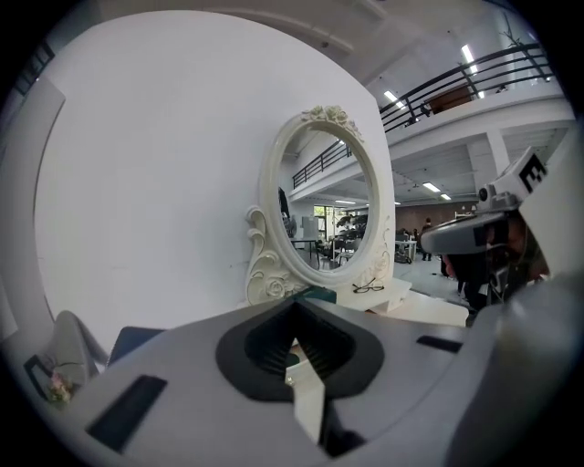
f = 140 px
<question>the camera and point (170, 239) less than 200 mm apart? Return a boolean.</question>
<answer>false</answer>
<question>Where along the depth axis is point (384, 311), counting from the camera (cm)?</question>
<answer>46.8 cm</answer>
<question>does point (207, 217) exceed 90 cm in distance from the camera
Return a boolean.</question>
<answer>false</answer>
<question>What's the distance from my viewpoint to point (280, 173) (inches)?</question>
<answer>15.7 in</answer>
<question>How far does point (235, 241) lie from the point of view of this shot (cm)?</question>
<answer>38.5 cm</answer>
